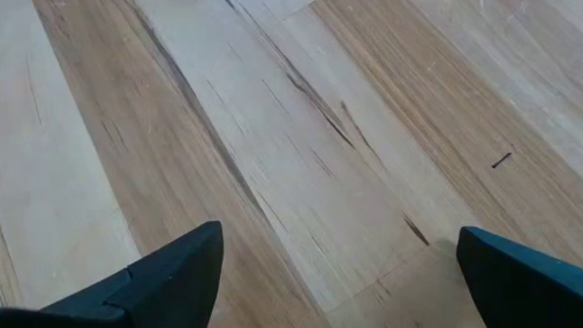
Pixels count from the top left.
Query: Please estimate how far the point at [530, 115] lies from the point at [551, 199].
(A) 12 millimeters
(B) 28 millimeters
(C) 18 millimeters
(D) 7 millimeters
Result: B
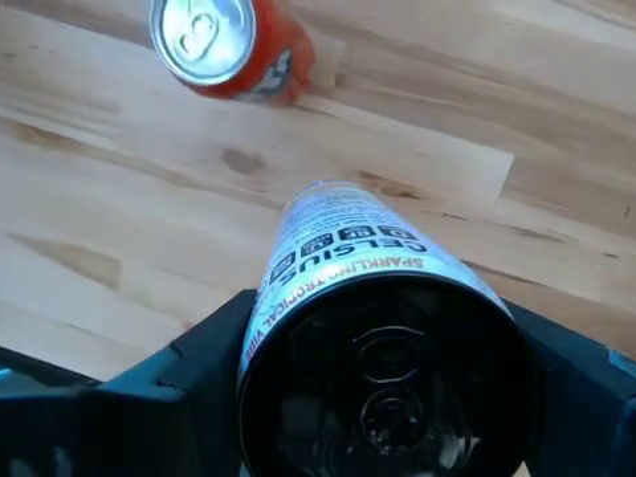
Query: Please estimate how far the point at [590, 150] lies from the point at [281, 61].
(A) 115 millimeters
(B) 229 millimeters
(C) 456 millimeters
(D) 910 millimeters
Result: B
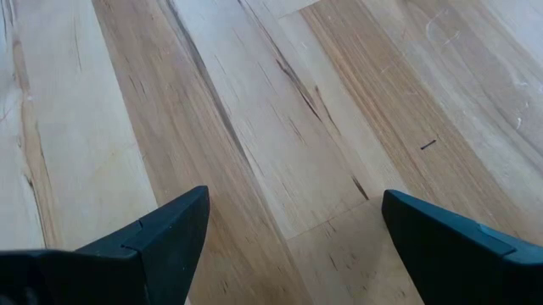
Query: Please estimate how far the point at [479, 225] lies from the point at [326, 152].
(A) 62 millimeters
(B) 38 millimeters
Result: A
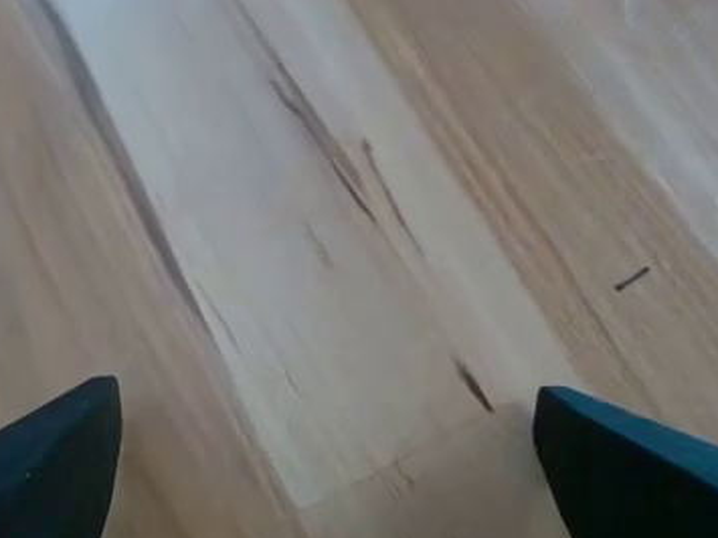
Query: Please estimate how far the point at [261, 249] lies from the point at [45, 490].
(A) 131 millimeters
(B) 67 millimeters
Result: B
